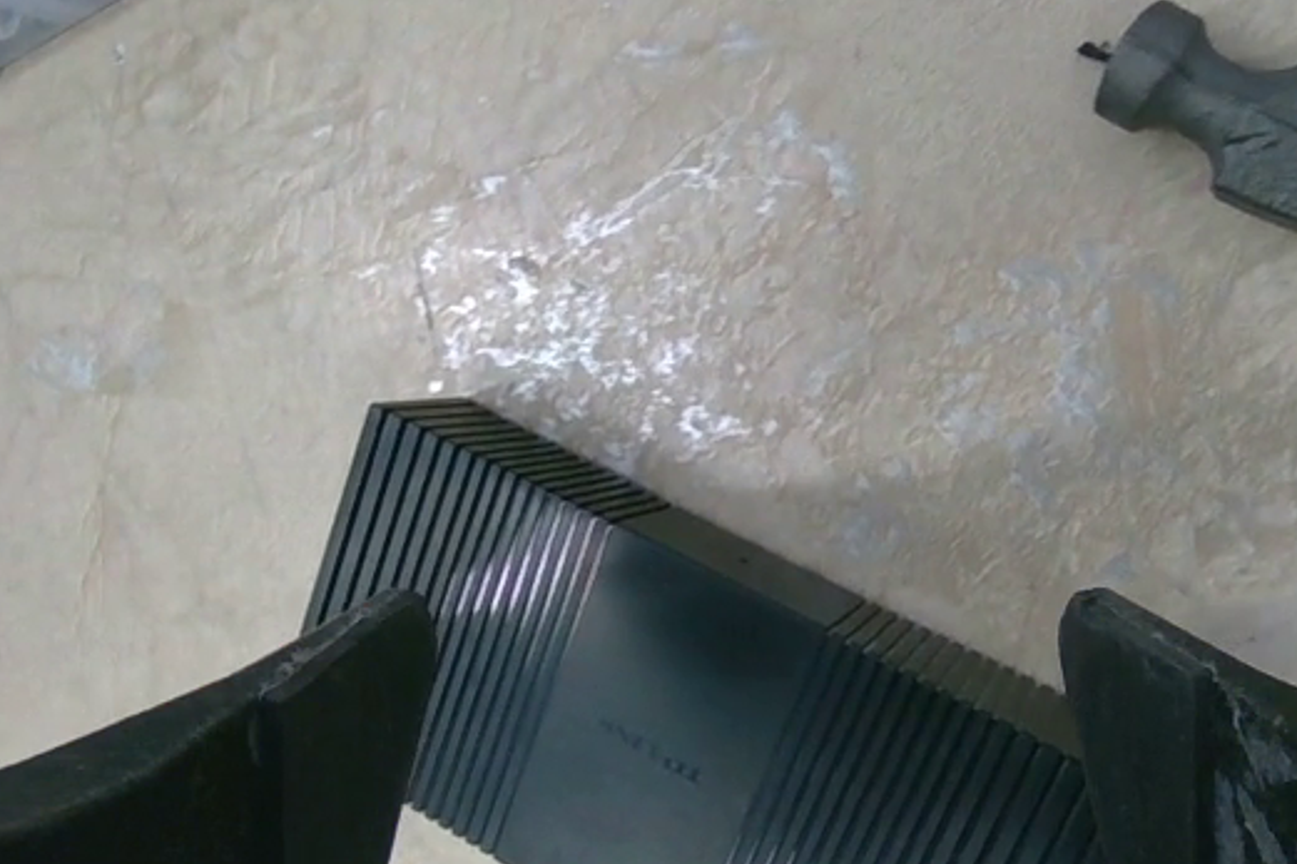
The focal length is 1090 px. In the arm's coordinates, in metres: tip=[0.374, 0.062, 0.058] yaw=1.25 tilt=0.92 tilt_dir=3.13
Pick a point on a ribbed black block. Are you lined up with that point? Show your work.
Ribbed black block: at (733, 755)
Spot straight below the gripper: (787, 675)
Offset right in the image ≈ -0.009 m
Offset up in the image ≈ -0.013 m
Image right, in the arm's axes = (cos(yaw), sin(yaw)) = (cos(1.25), sin(1.25)) = (0.315, 0.949)
Image up, in the arm's axes = (-sin(yaw), cos(yaw)) = (-0.949, 0.315)
Move = offset right · image right + offset up · image up = -0.009 · (0.315, 0.949) + (-0.013) · (-0.949, 0.315) = (0.010, -0.013) m
Goal = tip + move = (0.374, 0.062) + (0.010, -0.013) = (0.384, 0.049) m
Distance to move = √(0.010² + (-0.013)²) = 0.016 m
Lined up (within 0.02 m)? 0.016 < 0.02, so yes
